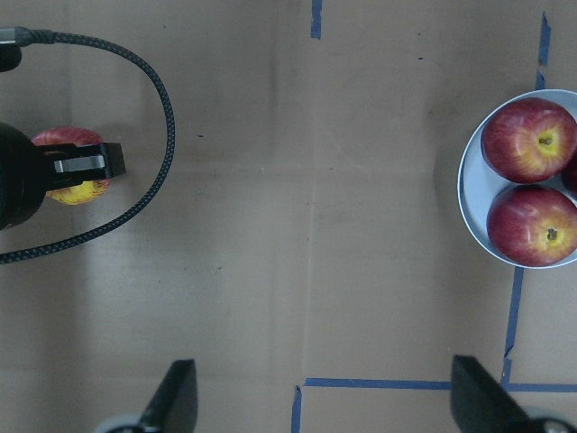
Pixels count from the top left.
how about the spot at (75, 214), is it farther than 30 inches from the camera no
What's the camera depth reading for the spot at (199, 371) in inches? ~18.3 inches
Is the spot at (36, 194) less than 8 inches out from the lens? no
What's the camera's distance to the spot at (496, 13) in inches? ~16.4 inches
